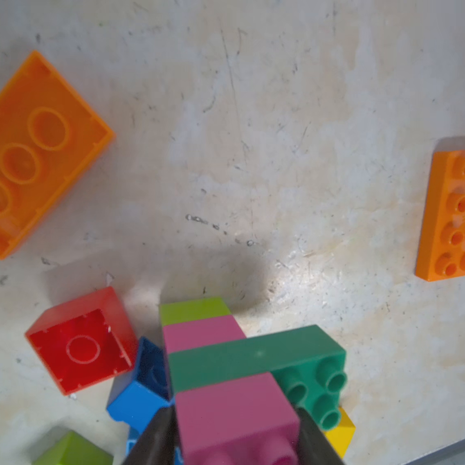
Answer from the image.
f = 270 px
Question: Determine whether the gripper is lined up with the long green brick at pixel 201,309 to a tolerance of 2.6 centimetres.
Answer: Yes.

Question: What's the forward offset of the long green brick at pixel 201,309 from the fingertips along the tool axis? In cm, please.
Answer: 4.1 centimetres ahead.

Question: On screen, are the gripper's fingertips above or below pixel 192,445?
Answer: In the image, the gripper's fingertips are above pixel 192,445.

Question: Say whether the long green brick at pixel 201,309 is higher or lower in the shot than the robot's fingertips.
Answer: In the shot, the long green brick at pixel 201,309 appears higher than the robot's fingertips.

